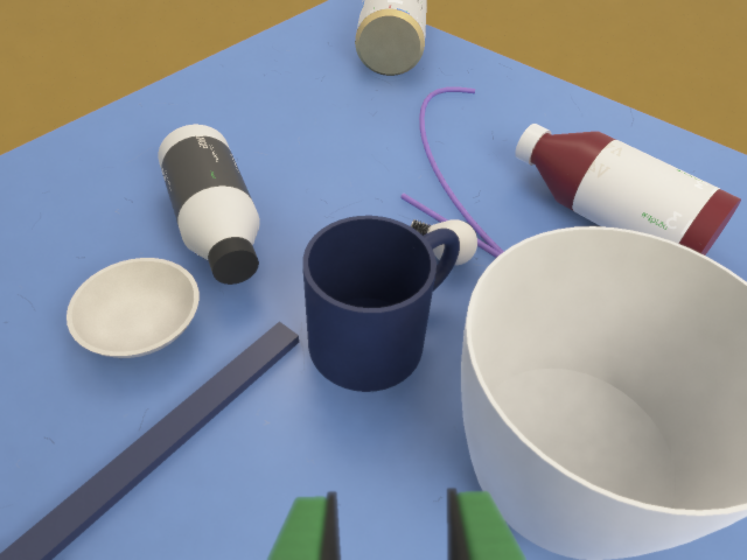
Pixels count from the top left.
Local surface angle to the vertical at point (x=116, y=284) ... 37 deg
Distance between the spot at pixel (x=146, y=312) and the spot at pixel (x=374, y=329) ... 164 millimeters
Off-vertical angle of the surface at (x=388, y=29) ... 0 deg
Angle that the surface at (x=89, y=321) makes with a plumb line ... 40 deg
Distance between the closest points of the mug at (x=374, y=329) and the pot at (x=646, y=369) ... 30 millimeters
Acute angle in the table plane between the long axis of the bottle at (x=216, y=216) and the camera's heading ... 25 deg
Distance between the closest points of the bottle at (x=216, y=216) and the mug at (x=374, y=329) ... 46 millimeters
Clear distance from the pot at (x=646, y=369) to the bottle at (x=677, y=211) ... 99 millimeters
